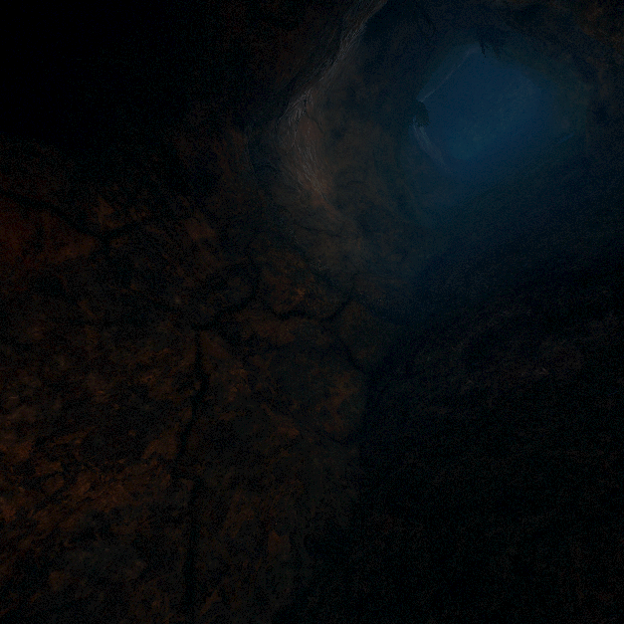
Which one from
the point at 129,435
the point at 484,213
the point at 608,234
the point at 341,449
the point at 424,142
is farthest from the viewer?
the point at 424,142

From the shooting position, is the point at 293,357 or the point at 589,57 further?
the point at 589,57

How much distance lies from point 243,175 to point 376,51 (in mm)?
4949

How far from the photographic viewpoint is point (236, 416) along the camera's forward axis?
3716 mm

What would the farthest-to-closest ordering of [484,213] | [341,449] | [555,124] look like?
[555,124]
[484,213]
[341,449]

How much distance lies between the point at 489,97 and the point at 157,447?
27334 millimetres

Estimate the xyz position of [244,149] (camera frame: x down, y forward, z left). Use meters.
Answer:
(-2.79, 5.47, 1.16)

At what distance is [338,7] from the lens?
4166 millimetres

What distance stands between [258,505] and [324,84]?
7.83 meters

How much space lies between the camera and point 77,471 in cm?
293

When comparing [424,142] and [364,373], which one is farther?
[424,142]

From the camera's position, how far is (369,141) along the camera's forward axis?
9.13 meters

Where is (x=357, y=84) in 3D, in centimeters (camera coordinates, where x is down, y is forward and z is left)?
(-571, 796, -115)

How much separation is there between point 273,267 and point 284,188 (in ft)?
6.97

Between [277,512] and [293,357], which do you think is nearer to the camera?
[277,512]

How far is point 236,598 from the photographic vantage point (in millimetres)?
2935

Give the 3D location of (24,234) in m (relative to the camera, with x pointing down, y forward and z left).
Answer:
(-0.63, 2.58, 2.33)

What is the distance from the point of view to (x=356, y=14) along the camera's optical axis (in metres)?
4.80

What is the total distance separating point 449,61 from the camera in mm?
13706

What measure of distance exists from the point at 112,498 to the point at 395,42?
9.82 metres

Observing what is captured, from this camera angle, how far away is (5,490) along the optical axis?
254 cm

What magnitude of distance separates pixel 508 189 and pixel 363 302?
6.68 metres

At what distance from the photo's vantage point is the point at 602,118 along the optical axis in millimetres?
6432
